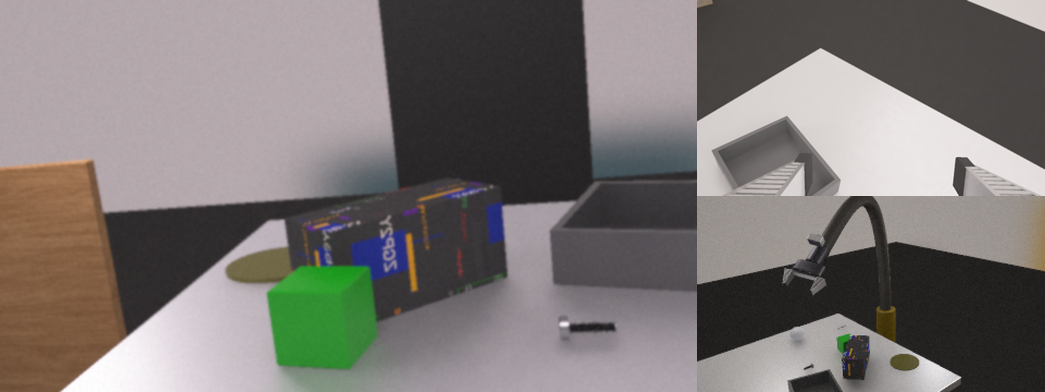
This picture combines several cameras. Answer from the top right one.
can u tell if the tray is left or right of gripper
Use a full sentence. Measured against the claw, the tray lies left.
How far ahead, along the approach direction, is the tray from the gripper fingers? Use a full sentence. Depth-wise, along the approach, the tray lies in front of the fingers by 28.2 cm.
